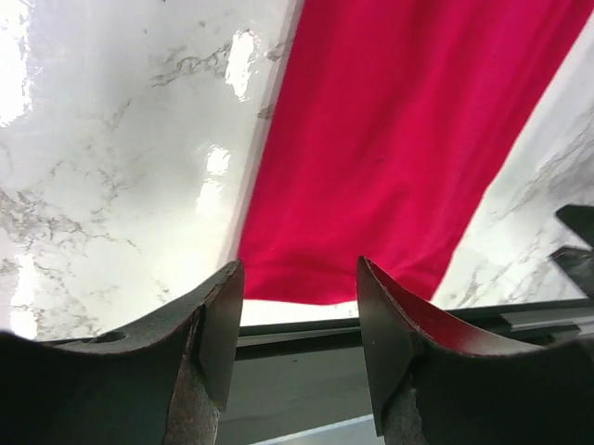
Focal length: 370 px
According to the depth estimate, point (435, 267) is 267 mm from the camera.
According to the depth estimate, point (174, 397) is 70 mm from the camera.
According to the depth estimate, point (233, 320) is 125 mm from the camera.
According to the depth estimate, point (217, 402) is 103 mm from the camera.
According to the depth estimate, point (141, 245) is 176 mm from the camera.
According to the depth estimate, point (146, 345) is 67 mm from the camera.
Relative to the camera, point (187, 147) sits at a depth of 158 mm.
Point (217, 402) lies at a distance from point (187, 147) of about 104 mm.
